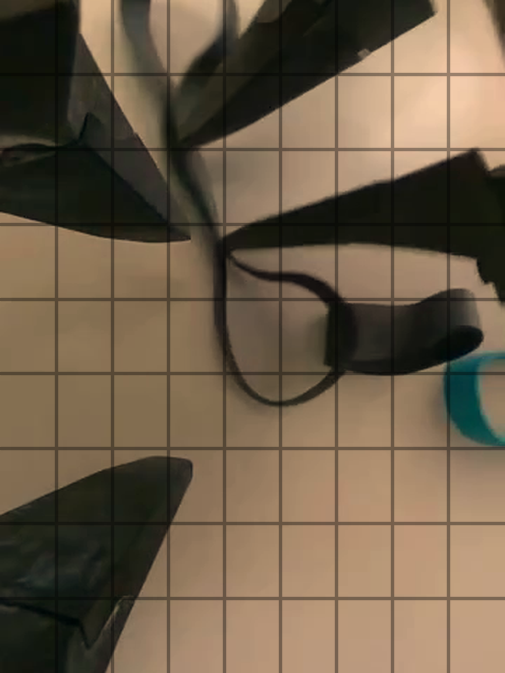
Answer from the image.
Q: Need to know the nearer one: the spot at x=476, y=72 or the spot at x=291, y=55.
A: spot at x=291, y=55
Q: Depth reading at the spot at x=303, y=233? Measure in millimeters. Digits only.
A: 109
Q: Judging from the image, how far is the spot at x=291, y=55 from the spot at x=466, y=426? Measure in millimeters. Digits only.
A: 148
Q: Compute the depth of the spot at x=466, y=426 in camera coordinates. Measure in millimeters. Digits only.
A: 180
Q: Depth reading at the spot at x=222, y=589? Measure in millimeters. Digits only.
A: 139
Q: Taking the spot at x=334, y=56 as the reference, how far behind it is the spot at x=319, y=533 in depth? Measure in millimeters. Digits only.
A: 47
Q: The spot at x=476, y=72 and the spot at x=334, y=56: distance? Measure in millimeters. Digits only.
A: 148
